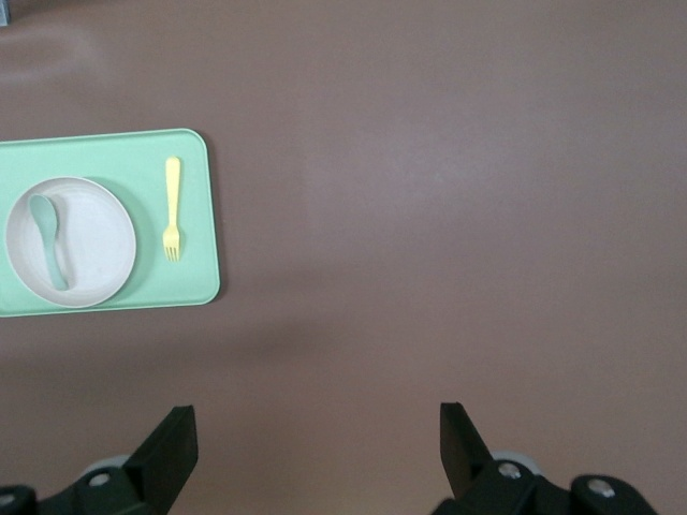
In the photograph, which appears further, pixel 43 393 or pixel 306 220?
pixel 43 393

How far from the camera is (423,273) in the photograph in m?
0.634

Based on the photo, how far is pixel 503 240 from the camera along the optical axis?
2.052 ft

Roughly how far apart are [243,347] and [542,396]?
0.478 meters

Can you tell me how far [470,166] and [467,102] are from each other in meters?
0.093

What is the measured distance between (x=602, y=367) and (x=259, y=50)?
710 millimetres

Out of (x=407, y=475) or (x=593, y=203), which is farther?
(x=407, y=475)

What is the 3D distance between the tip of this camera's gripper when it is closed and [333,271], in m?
0.475

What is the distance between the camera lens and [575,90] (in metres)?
0.599

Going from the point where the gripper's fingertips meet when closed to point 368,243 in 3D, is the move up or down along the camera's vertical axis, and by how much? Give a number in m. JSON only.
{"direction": "up", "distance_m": 0.084}

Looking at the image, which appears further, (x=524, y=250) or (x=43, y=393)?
(x=43, y=393)

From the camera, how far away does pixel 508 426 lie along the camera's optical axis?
65.7 cm

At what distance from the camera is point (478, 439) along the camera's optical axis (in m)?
0.122

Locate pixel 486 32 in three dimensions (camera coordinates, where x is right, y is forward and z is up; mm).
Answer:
(202, 593, 326)

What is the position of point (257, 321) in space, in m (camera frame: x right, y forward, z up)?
(-0.139, 0.648, -0.097)

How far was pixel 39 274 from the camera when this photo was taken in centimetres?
63.8

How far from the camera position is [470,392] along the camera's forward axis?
652 mm

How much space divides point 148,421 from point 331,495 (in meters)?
0.321

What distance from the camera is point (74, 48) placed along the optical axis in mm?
609

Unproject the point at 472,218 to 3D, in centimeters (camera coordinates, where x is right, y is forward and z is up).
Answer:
(19.0, 62.3, 6.1)

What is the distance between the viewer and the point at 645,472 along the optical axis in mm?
660

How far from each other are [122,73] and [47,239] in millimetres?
276

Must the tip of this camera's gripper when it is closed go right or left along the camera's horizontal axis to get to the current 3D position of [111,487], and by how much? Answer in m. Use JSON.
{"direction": "left", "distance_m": 0.046}

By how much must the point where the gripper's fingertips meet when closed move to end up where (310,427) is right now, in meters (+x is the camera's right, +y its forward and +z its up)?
(-0.046, 0.501, -0.211)

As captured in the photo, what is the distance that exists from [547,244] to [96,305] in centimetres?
70.5
